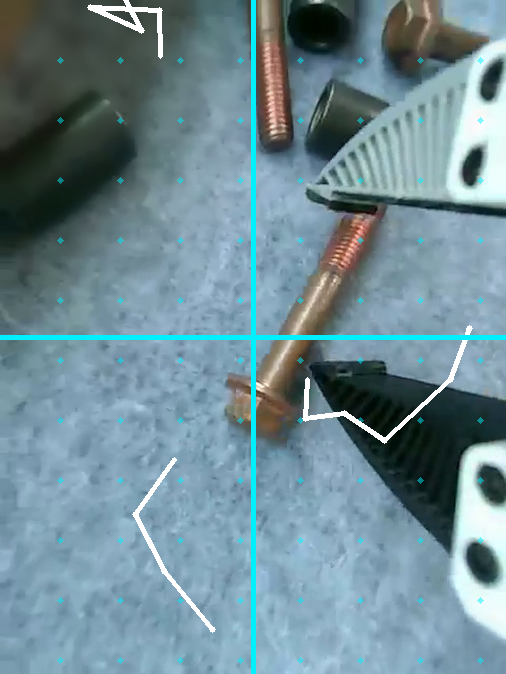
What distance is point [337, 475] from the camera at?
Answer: Roughly 12.5 cm.
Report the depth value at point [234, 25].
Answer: Roughly 13.4 cm.
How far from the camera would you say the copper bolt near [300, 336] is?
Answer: Roughly 12.1 cm.
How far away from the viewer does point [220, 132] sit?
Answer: Roughly 13.0 cm.
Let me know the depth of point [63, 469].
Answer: Roughly 11.1 cm.
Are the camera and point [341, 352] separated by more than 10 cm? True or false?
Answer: True.
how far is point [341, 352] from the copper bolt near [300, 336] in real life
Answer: Roughly 1.5 cm.
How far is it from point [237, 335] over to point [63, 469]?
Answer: Roughly 5.2 cm.
